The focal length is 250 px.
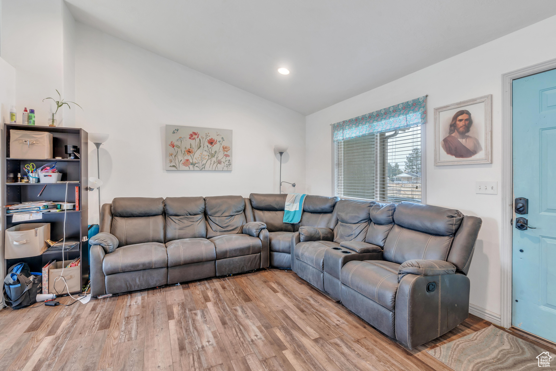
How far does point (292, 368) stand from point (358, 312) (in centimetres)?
79

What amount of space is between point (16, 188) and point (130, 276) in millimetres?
1526

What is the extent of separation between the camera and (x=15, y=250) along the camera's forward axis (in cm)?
243

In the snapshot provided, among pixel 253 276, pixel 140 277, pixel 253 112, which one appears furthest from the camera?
pixel 253 112

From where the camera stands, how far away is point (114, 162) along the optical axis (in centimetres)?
350

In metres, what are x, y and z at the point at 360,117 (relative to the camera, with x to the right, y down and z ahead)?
(1.17, -0.97, 3.56)

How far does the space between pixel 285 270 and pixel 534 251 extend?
8.28 ft

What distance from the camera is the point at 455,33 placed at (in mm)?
2154

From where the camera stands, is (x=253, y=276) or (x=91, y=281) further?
(x=253, y=276)

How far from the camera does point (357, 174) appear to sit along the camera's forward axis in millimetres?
3764

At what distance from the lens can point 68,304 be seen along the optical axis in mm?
2477

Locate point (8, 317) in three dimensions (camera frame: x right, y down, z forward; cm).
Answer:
(-242, 118, 224)

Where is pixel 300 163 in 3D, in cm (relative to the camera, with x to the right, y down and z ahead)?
(43, -42, 484)

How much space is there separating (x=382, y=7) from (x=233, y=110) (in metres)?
2.75

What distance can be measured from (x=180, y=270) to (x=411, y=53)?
3416 mm

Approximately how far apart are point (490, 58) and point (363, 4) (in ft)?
4.05

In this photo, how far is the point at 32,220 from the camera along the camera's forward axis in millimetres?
2609

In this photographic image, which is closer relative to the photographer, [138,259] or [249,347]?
[249,347]

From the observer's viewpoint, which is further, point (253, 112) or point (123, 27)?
point (253, 112)

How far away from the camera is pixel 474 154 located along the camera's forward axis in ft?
7.59

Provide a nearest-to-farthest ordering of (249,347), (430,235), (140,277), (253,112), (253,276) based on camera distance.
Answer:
(249,347) < (430,235) < (140,277) < (253,276) < (253,112)

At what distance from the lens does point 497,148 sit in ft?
7.13

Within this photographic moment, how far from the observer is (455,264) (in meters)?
2.00
